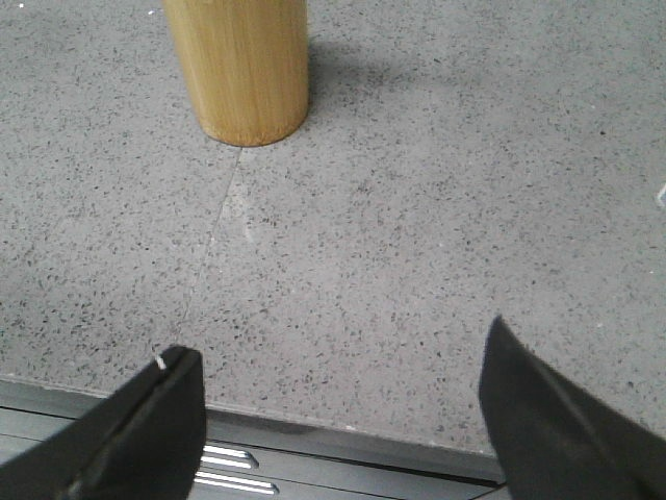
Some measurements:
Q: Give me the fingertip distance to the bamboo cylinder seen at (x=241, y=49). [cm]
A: 21.5 cm
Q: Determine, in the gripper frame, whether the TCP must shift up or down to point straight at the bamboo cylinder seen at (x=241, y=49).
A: up
